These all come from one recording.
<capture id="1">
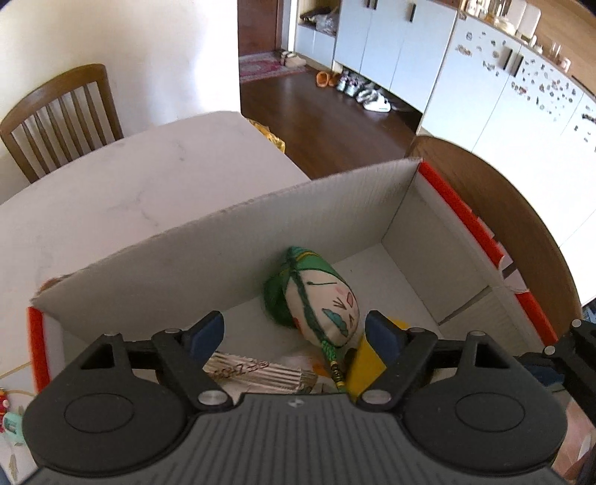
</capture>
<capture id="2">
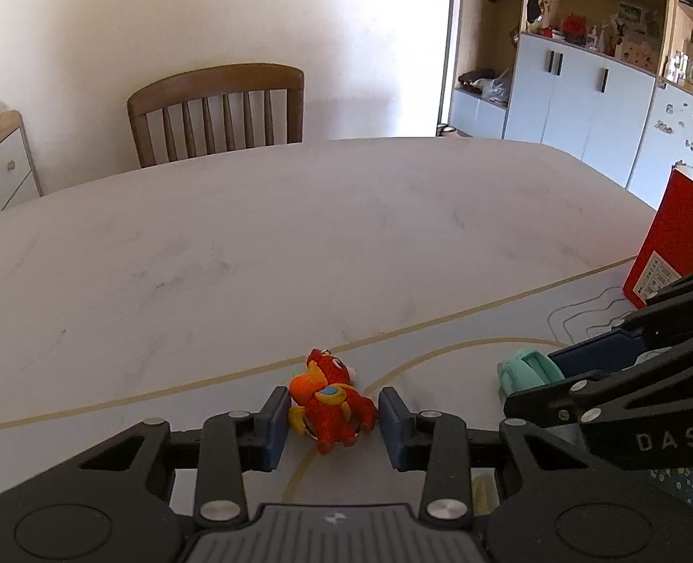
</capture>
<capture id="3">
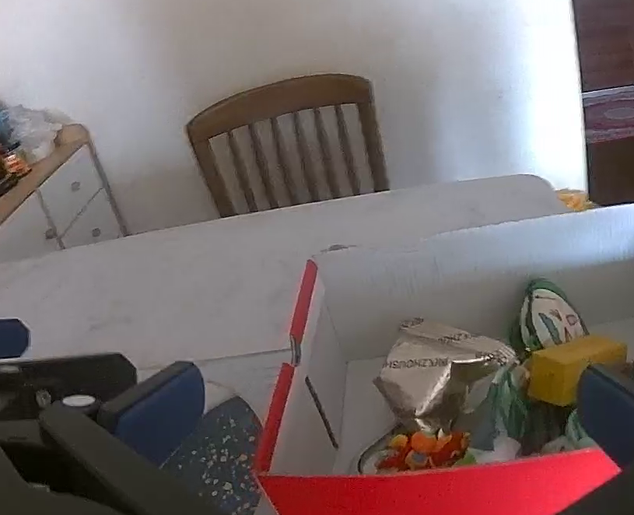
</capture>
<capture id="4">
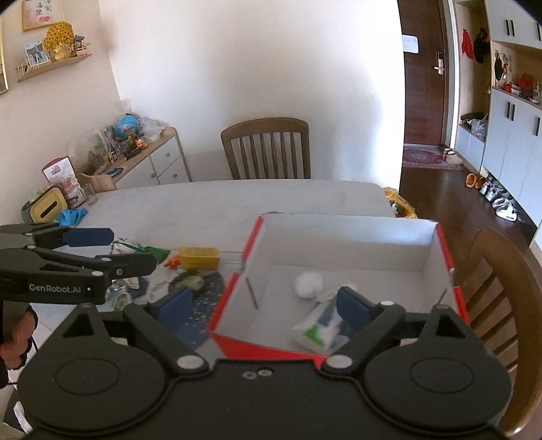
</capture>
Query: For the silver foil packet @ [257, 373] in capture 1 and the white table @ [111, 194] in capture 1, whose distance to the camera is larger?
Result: The white table
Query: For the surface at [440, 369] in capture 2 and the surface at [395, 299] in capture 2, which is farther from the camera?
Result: The surface at [395, 299] in capture 2
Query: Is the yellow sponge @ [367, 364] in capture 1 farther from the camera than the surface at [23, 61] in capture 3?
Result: No
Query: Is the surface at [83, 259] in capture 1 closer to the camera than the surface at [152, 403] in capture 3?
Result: No
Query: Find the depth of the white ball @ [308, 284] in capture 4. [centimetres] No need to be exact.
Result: 37 cm
